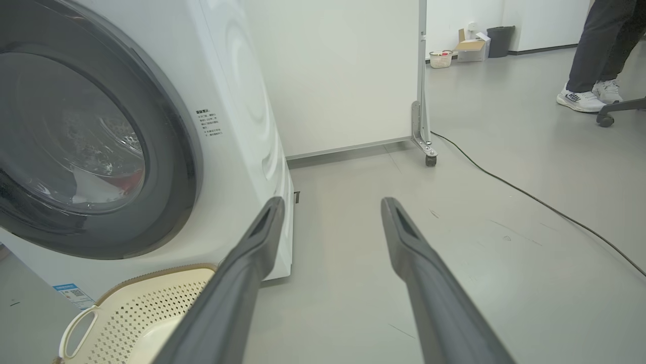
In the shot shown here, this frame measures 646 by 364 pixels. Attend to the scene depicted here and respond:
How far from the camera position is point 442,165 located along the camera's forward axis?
840 mm

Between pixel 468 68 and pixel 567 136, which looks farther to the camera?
pixel 468 68

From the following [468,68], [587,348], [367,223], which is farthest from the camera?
[468,68]

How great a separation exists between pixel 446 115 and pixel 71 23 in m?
1.277

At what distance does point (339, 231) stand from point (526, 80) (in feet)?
4.812

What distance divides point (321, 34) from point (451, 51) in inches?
75.26

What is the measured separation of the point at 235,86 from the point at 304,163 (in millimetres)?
645

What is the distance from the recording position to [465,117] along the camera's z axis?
3.672 feet

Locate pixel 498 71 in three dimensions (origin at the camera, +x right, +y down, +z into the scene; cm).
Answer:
(116.3, -69.7, 159.5)

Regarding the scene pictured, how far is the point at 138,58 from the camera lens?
0.299 metres

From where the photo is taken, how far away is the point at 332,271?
21.96 inches

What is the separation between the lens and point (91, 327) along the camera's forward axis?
412 mm

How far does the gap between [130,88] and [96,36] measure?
0.207 feet

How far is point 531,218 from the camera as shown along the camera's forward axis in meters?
0.570

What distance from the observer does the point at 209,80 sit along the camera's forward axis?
32.6 cm

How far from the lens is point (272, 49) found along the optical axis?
79.8 cm

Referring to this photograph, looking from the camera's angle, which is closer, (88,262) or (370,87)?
(88,262)

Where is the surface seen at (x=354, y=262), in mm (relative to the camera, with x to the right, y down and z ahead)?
(76, 192, 570)

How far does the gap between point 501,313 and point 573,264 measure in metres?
0.194

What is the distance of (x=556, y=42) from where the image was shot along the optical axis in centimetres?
178.9

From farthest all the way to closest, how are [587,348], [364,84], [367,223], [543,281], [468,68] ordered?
[468,68] > [364,84] > [367,223] > [543,281] > [587,348]

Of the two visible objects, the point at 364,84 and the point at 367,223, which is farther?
the point at 364,84

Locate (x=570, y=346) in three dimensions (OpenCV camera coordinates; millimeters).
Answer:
(374, 251, 347)
